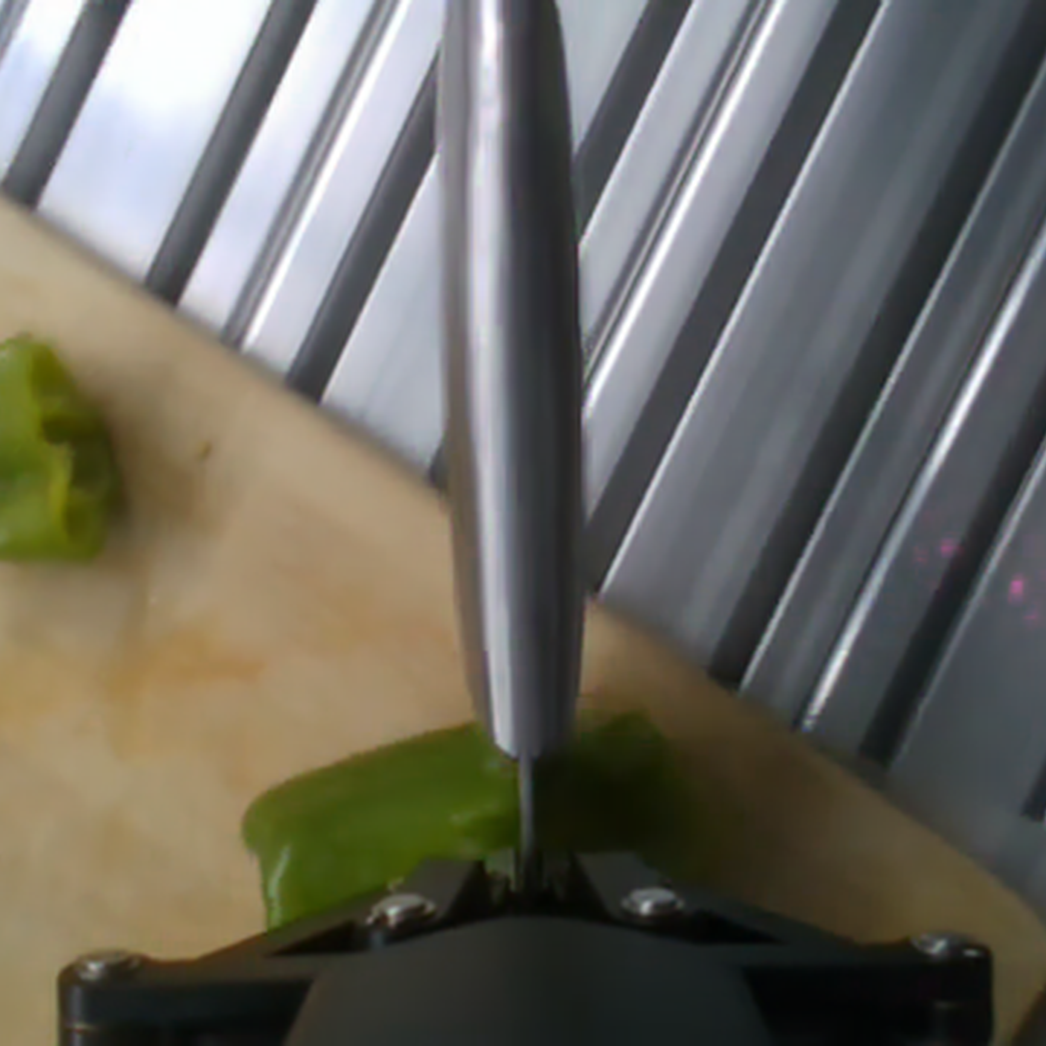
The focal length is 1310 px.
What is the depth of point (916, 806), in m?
0.306
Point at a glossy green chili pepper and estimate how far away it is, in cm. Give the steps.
Position in the image: (13, 434)
Endpoints: (0, 343), (32, 558)
Apparent size = sqrt((32 - 0)^2 + (558 - 343)^2) = 217 px
Physical size ≈ 4.5 cm
Depth = focal length * physical size / apparent size = 1310 * 4.5 / 217 = 27.2 cm
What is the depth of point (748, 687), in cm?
30.7
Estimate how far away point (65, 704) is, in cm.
29.3
